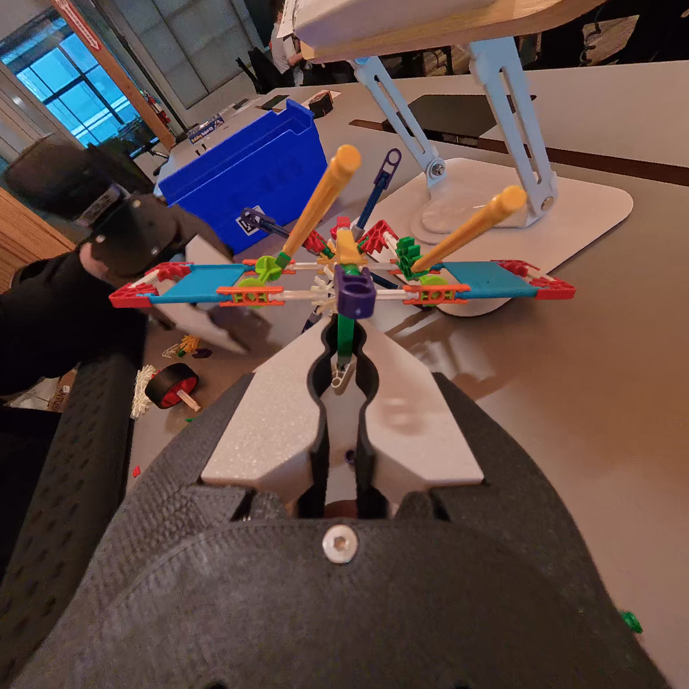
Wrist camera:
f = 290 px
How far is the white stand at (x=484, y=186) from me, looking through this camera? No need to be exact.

30 centimeters

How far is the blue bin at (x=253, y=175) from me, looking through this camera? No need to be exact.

38 centimeters

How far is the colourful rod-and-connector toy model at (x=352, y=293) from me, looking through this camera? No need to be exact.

9 centimeters

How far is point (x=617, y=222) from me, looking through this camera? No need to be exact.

21 centimeters

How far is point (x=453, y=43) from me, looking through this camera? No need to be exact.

13 centimeters

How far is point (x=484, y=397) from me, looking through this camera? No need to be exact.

18 centimeters

